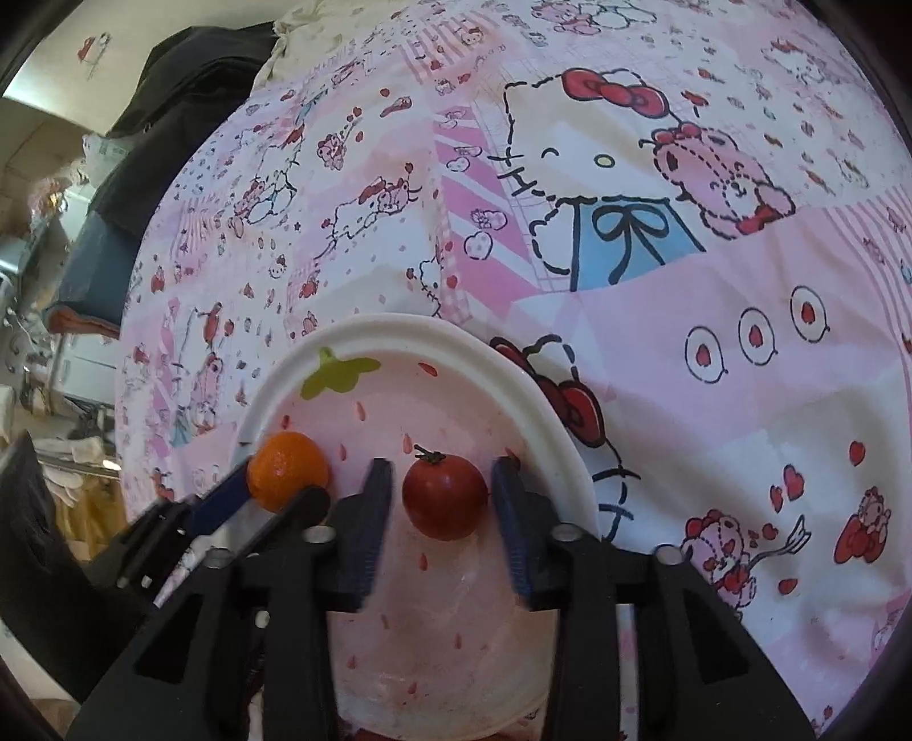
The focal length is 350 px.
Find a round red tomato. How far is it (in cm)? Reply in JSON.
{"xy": [444, 492], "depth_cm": 11.3}
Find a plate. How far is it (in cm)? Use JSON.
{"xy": [442, 657], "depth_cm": 11.9}
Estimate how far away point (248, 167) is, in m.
0.306
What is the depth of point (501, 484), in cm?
10.2
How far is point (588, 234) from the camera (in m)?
0.113
